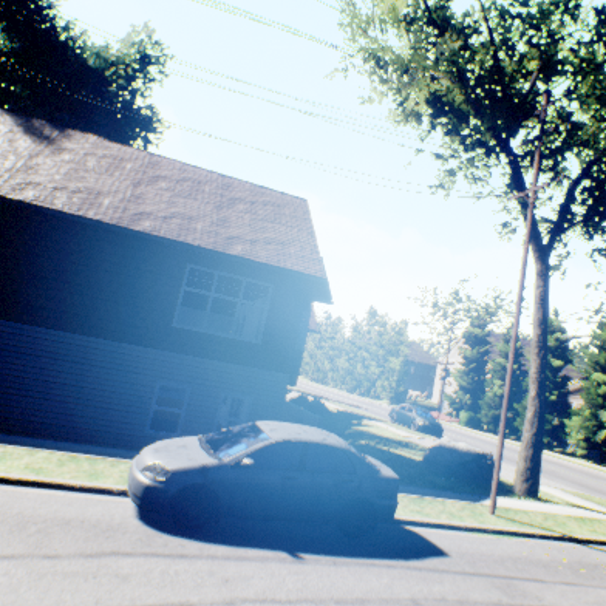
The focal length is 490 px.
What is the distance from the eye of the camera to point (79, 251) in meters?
15.4

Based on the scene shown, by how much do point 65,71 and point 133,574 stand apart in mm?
35283

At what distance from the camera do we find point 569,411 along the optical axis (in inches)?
1561

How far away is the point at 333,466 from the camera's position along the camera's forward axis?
918 cm

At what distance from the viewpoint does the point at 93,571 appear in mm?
6214

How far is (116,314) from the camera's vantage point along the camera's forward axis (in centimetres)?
1557

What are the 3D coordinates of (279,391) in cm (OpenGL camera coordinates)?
(-75, -295, -1677)

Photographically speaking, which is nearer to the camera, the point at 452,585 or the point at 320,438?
the point at 452,585

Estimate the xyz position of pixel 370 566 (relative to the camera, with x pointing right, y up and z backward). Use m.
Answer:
(1.09, -4.15, -7.91)

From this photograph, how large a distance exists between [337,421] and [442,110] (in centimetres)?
1965

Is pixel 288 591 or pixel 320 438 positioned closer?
pixel 288 591

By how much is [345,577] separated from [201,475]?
2.72m

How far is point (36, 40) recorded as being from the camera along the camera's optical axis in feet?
110

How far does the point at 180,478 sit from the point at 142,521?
865 millimetres

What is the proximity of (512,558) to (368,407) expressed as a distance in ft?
141

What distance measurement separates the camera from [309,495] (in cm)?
887

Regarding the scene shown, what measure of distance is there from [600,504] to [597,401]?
20.9 m

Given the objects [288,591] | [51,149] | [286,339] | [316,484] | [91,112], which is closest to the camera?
[288,591]

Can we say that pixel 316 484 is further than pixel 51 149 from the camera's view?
No

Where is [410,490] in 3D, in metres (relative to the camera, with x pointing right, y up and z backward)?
(3.00, -5.17, -13.70)

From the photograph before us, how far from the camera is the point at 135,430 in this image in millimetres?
15513

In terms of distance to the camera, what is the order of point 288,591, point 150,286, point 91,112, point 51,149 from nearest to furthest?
point 288,591 < point 150,286 < point 51,149 < point 91,112

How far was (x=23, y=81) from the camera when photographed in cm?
3447
